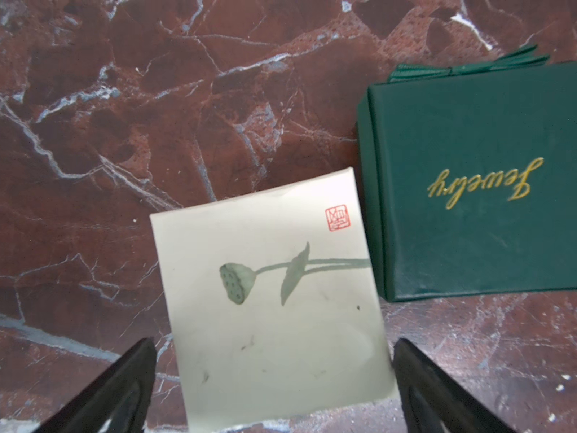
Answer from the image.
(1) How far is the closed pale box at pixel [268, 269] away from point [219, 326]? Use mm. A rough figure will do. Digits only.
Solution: 29
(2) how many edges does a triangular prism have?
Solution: nine edges
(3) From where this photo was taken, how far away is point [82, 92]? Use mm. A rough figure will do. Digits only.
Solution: 141
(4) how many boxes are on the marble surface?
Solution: two boxes
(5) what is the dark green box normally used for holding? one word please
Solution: jewelry
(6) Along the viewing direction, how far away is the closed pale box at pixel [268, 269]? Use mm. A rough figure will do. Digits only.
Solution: 96
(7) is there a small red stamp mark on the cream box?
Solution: yes, near a corner
